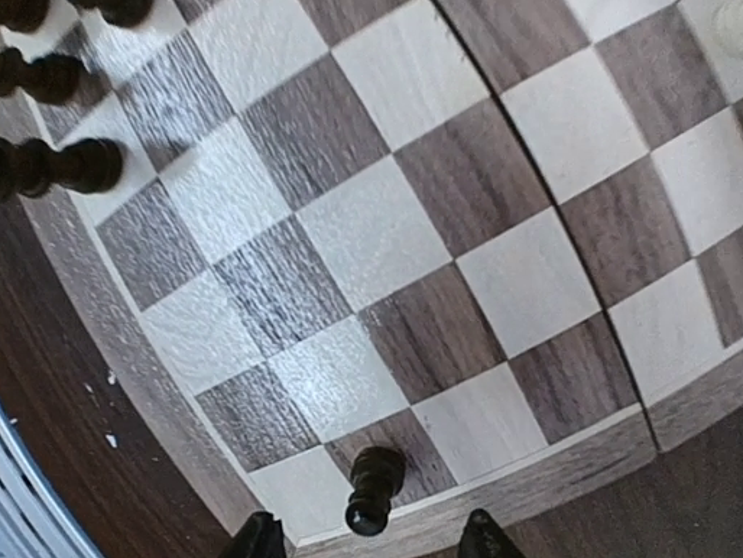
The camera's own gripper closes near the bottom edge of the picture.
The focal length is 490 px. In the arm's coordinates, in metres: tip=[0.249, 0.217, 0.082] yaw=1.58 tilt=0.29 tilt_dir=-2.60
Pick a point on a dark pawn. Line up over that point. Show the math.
Dark pawn: at (378, 470)
Where the gripper would land: (391, 437)
Offset right in the picture ≈ -0.002 m
Offset up in the picture ≈ -0.006 m
Picture right, in the arm's axes = (cos(yaw), sin(yaw)) = (cos(1.58), sin(1.58)) = (-0.009, 1.000)
Picture up, in the arm's axes = (-sin(yaw), cos(yaw)) = (-1.000, -0.009)
Move = offset right × picture right + offset up × picture up = -0.002 × (-0.009, 1.000) + (-0.006) × (-1.000, -0.009) = (0.006, -0.002) m
New position = tip + move = (0.249, 0.217) + (0.006, -0.002) = (0.255, 0.215) m
Distance to move = √(0.006² + (-0.002)²) = 0.006 m
Already lined up (within 0.02 m)? 0.006 < 0.02, so yes
